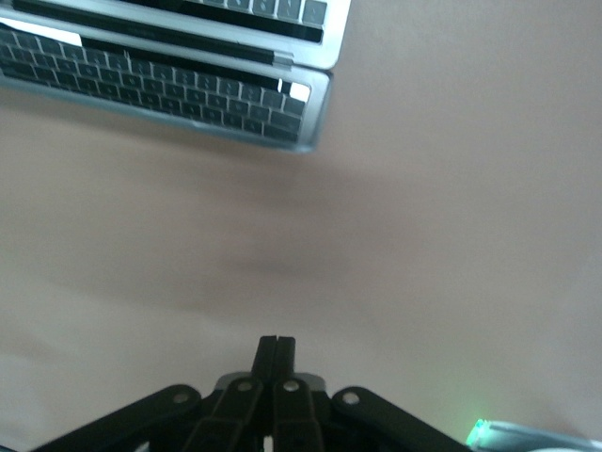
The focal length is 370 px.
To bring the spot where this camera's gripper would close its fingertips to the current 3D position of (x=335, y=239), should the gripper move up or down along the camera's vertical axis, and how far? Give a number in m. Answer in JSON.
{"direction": "up", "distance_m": 0.048}

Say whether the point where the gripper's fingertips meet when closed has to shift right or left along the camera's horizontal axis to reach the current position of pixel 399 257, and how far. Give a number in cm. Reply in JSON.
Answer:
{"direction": "right", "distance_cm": 10.1}

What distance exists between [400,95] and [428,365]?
28.0cm

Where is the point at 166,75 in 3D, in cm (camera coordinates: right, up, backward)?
(-10.9, 12.1, -28.9)

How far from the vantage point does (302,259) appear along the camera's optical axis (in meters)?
0.351

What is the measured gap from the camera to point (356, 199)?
32.3 centimetres

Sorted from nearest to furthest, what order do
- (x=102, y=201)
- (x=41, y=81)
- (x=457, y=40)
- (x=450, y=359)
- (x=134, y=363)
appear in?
(x=457, y=40) → (x=41, y=81) → (x=102, y=201) → (x=450, y=359) → (x=134, y=363)

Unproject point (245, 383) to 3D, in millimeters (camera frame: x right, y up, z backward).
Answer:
(-19, -50, -117)

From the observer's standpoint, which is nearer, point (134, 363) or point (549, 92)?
point (549, 92)

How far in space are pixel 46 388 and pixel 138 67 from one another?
0.409 meters

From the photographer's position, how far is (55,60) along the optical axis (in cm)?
29.0

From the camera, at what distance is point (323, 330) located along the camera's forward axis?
381 mm

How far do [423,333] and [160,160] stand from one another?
30.7 cm

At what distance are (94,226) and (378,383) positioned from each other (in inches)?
13.44

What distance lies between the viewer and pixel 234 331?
39.1 cm

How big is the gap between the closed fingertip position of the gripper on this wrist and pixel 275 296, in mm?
206

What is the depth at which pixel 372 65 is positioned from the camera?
280mm

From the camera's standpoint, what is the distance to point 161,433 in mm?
99

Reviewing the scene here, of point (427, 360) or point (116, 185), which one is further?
point (427, 360)

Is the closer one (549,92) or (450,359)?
(549,92)

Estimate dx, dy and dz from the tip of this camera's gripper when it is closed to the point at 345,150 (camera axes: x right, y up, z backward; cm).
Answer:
(4.6, 12.5, -14.4)

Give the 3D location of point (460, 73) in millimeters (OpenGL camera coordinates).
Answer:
(121, 118, -278)

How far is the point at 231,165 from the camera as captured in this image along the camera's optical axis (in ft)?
1.049

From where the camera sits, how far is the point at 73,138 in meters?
0.321

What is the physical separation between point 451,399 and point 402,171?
272mm

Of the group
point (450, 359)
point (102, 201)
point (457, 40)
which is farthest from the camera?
point (450, 359)

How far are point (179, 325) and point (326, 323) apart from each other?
0.524ft
